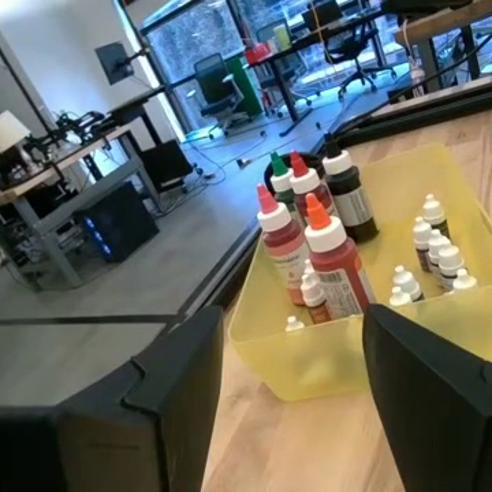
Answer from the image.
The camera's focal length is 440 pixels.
<question>How long is a straight line from the fingertips to the yellow plastic bin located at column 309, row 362, in mm?</question>
<answer>approximately 192 mm</answer>
<question>Distance from the end of the fingers to the small dark food coloring bottle located at column 342, row 172, please. Give it in mm.</question>
<answer>approximately 348 mm</answer>
